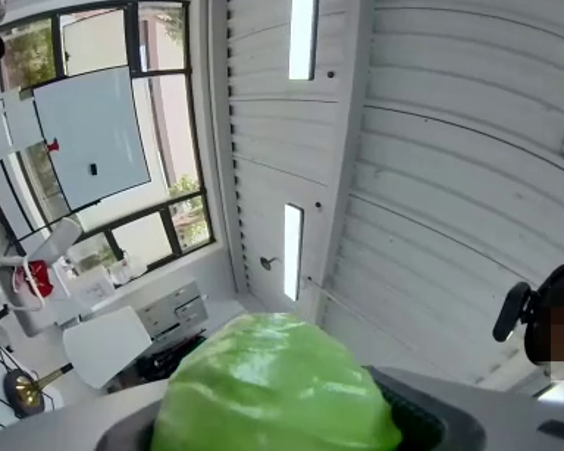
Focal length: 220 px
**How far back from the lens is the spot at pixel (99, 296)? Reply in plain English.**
Looks like 2.05 m.

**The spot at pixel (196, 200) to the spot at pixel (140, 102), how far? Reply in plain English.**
Somewhere around 1.57 m.

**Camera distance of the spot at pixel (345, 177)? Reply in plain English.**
I'd say 1.74 m.

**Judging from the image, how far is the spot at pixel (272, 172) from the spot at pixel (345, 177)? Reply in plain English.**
Roughly 1.05 m in a straight line.

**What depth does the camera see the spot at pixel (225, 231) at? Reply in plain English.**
Estimated at 3.63 m.

